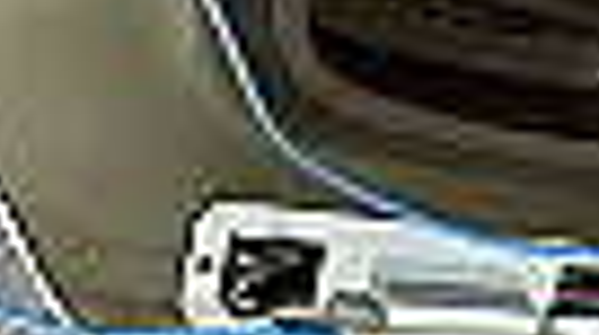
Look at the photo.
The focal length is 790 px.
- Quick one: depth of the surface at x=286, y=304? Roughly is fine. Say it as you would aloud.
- three hundred twenty-two millimetres
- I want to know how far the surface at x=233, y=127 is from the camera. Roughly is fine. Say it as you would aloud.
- three hundred three millimetres
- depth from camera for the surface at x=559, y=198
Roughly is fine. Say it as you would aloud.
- three hundred forty-four millimetres
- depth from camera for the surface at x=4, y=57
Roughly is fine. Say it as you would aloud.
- two hundred seventy-seven millimetres
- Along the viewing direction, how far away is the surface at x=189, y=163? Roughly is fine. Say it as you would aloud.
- three hundred four millimetres
